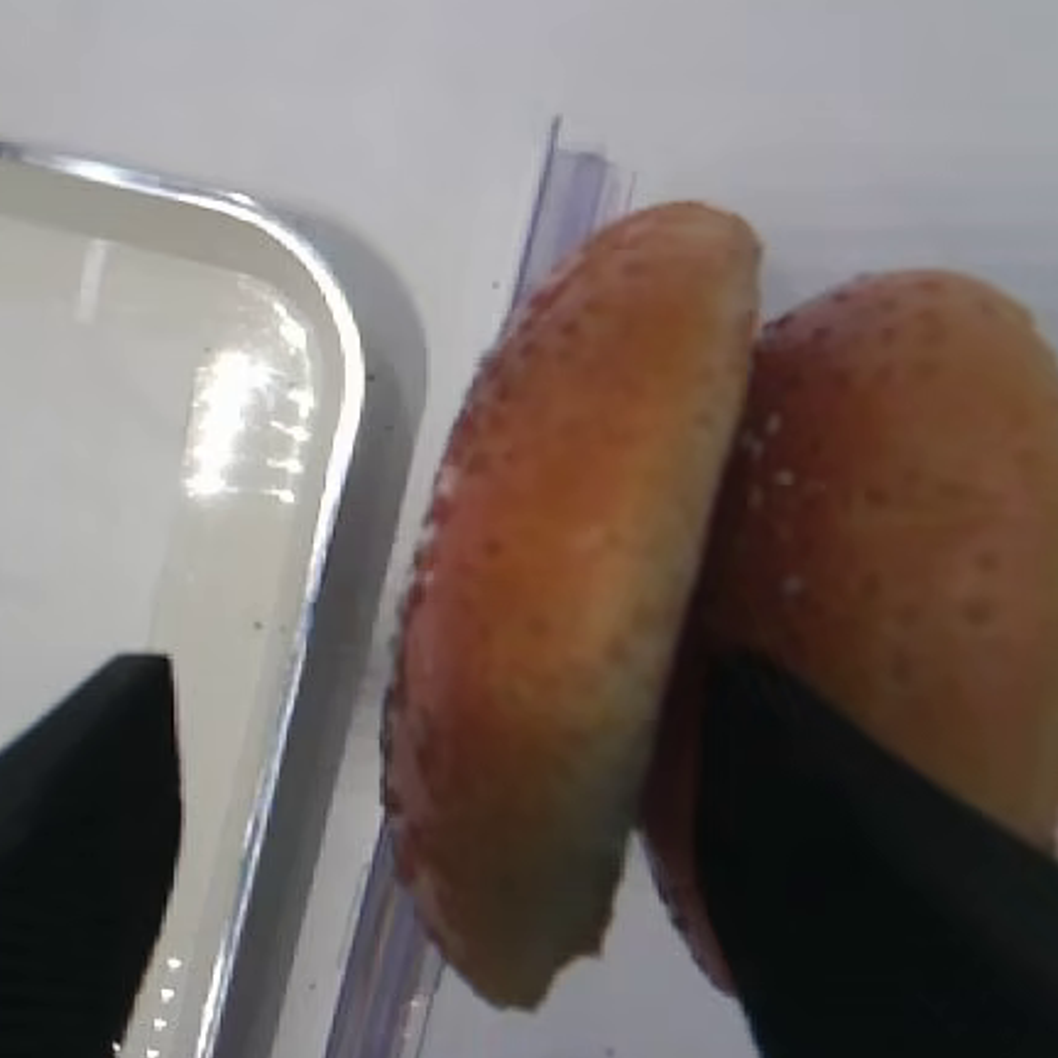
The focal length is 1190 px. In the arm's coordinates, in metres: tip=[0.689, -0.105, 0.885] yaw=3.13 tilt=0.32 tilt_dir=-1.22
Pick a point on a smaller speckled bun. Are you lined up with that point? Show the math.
Smaller speckled bun: pixel (593, 432)
Where the gripper would land: (436, 730)
Offset right in the image ≈ 0.016 m
Offset up in the image ≈ 0.031 m
Image right, in the arm's axes = (cos(yaw), sin(yaw)) = (cos(3.13), sin(3.13)) = (-1.000, 0.012)
Image up, in the arm's axes = (-sin(yaw), cos(yaw)) = (-0.012, -1.000)
Move = offset right · image right + offset up · image up = 0.016 · (-1.000, 0.012) + 0.031 · (-0.012, -1.000) = (-0.016, -0.031) m
Target = tip + move = (0.689, -0.105) + (-0.016, -0.031) = (0.673, -0.136) m
Length of the move = √((-0.016)² + (-0.031)²) = 0.035 m
Lined up (within 0.02 m)? 0.035 ≥ 0.02, so no
